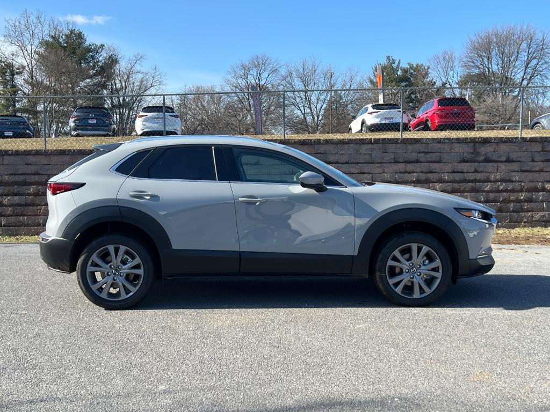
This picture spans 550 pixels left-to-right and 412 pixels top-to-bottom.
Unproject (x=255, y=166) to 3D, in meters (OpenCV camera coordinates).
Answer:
(-0.20, -0.42, 5.03)

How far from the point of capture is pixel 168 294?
5551 mm

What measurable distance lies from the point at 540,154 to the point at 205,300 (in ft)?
29.8

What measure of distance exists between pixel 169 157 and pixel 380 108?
12.0m

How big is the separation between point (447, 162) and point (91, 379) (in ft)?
31.3

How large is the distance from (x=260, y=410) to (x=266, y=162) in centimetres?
278

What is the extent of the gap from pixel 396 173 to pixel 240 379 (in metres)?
8.52

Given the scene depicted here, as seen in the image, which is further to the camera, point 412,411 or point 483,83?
point 483,83

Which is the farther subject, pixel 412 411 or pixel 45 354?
pixel 45 354

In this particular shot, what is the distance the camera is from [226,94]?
39.8 ft

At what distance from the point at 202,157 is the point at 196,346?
6.61 ft

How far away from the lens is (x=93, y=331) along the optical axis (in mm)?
4273

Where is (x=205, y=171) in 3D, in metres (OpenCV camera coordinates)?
(-0.73, -0.36, 4.98)

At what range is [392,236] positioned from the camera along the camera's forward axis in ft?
16.2

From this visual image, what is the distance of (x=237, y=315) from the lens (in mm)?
4742

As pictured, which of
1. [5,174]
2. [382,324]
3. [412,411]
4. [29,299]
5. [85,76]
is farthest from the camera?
[85,76]

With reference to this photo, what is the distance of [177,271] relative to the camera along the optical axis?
4.86 meters

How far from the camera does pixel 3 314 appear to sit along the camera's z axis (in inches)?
189

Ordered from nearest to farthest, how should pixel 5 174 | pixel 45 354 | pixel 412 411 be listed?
pixel 412 411, pixel 45 354, pixel 5 174

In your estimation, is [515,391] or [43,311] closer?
[515,391]

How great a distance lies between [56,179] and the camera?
4.96m

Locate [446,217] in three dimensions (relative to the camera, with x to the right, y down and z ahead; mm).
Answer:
(1754, 118, 4883)

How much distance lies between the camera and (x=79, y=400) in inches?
118
